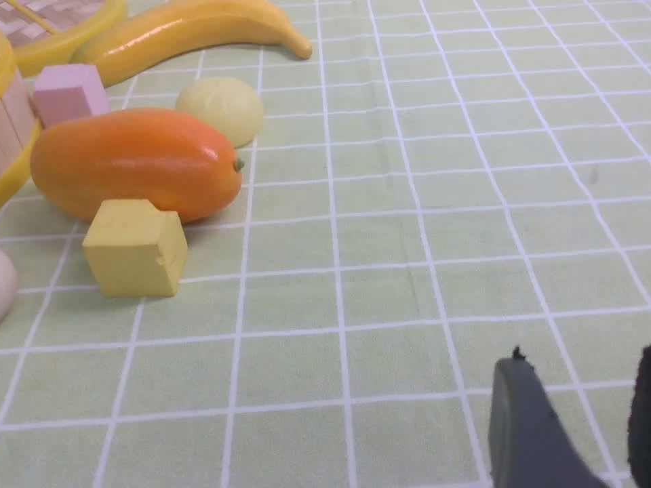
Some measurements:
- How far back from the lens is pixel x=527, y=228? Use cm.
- It's 32.7 cm away.
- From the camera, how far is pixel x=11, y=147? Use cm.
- About 37.0 cm.
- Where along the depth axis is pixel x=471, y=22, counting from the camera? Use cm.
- It's 52.7 cm away.
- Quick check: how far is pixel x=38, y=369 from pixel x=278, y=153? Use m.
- I'd say 0.191 m.
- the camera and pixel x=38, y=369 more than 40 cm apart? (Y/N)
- N
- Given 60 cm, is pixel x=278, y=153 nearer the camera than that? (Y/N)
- Y
